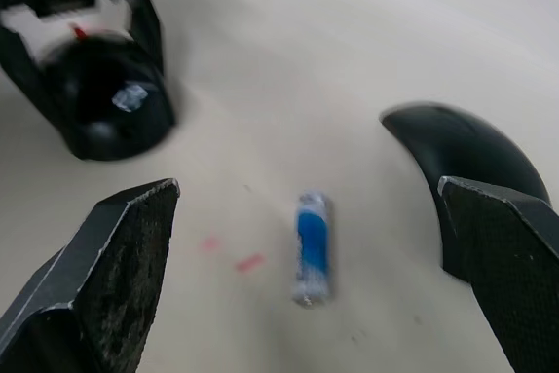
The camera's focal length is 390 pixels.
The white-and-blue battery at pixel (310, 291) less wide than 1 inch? Yes.
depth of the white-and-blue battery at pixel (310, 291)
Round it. 0.14 metres.
